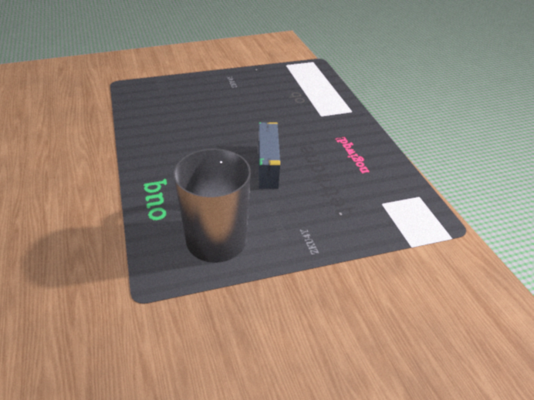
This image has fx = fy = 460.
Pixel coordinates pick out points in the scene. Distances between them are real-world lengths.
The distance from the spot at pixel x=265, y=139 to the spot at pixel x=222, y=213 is 17.7 centimetres.
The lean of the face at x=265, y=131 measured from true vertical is 90 deg.
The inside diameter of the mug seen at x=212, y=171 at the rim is 7.0 centimetres.
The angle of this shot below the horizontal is 43 deg.
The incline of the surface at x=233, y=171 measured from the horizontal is 88 deg.
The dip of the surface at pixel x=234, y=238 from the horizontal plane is 88 deg.
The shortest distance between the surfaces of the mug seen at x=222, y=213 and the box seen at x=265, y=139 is 4.1 centimetres.
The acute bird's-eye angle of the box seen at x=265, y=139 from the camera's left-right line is 89 deg.
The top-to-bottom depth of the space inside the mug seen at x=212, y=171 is 9.3 centimetres.
